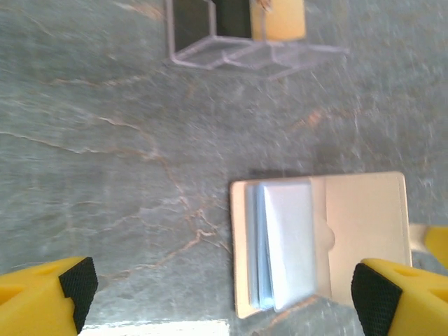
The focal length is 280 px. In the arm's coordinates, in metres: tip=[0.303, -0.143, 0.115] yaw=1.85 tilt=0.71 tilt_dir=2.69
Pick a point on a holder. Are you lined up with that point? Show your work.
Holder: at (318, 238)
Spot straight below the gripper: (148, 229)
Gap right in the image: about 0.147 m
Gap up in the image: about -0.020 m
Image right, in the arm's axes = (cos(yaw), sin(yaw)) = (cos(1.85), sin(1.85)) = (-0.276, 0.961)
Image up, in the arm's axes = (-sin(yaw), cos(yaw)) = (-0.961, -0.276)
Move = gap right * image right + gap up * image up = 0.147 * (-0.276, 0.961) + (-0.020) * (-0.961, -0.276) = (-0.021, 0.147) m
New position = tip + move = (0.303, -0.143) + (-0.021, 0.147) = (0.282, 0.004) m
Distance to move = sqrt((-0.021)^2 + 0.147^2) = 0.148 m
Lined up (within 0.02 m)? 0.148 >= 0.02, so no
